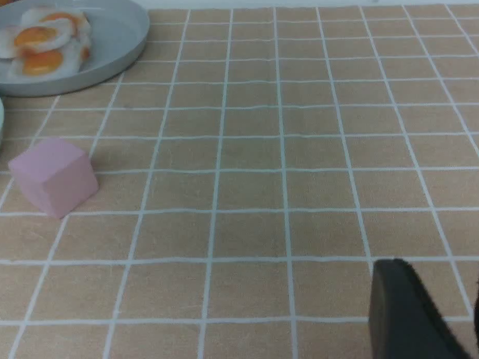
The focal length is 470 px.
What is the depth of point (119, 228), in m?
0.304
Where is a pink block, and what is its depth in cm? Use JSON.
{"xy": [53, 175], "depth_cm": 29.3}
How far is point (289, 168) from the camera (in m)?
0.342
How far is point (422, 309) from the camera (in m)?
0.092
